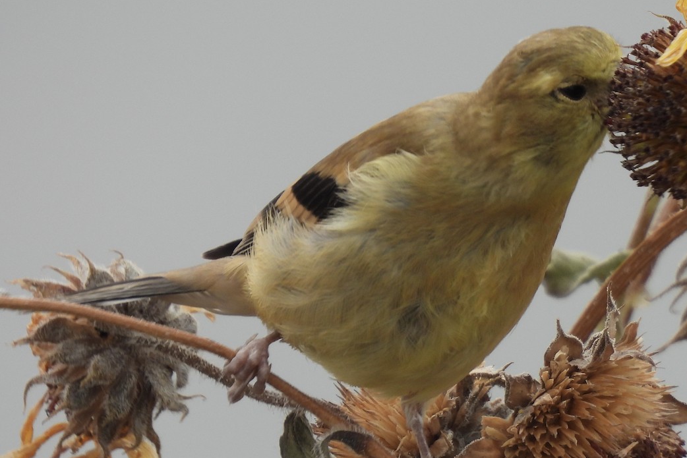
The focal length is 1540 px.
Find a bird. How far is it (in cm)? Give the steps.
Position in the image: (412, 236)
Edge pixels: (230, 390), (618, 62)
Apparent size = sqrt((618 - 230)^2 + (390 - 62)^2) = 508 px
Actual size ≈ 9.1 cm
Distance = focal length * actual size / apparent size = 1540 * 9.1 / 508 = 27.6 cm
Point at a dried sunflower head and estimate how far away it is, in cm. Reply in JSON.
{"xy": [591, 439], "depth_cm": 26.3}
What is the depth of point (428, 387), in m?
0.279
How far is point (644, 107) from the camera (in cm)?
22.7
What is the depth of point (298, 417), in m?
0.258
